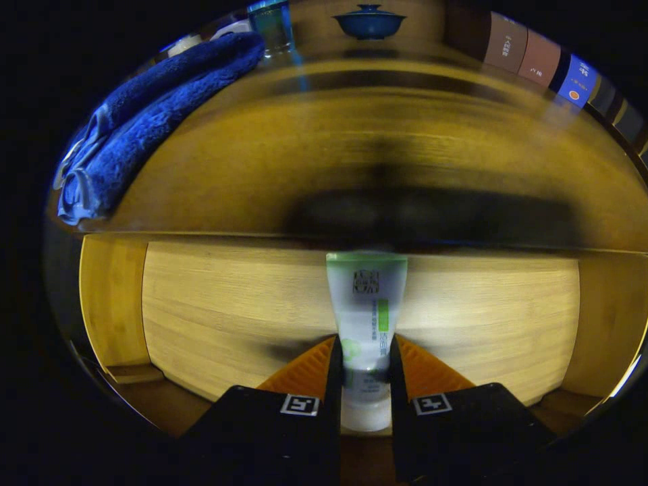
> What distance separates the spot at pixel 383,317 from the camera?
4 in
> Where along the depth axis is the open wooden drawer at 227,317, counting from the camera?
6 in
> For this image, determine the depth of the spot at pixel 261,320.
6 in
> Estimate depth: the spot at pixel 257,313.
6 in
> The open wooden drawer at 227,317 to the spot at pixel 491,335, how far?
8 in
